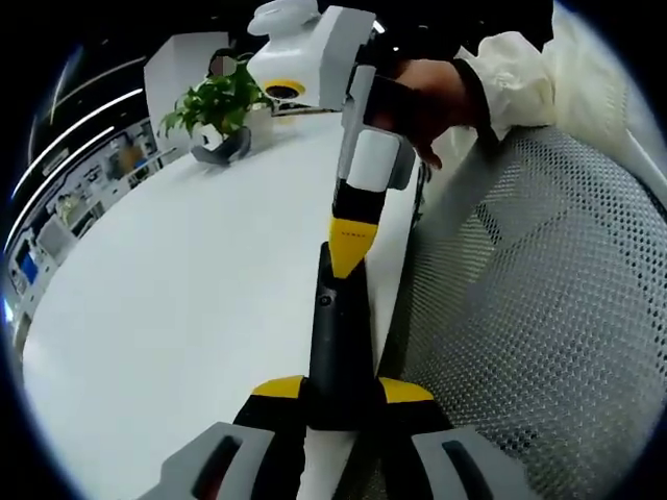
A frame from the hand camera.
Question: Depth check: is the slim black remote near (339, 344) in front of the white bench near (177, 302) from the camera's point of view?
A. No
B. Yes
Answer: B

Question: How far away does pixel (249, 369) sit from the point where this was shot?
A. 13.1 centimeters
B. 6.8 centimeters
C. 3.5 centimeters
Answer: A

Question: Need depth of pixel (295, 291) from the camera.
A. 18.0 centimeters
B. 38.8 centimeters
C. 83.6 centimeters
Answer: A

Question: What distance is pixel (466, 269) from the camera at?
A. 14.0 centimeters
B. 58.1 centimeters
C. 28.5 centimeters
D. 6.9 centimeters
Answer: A

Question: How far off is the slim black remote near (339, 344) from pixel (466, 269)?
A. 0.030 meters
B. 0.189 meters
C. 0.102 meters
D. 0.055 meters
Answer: C

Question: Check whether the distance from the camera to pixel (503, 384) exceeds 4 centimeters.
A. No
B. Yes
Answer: B

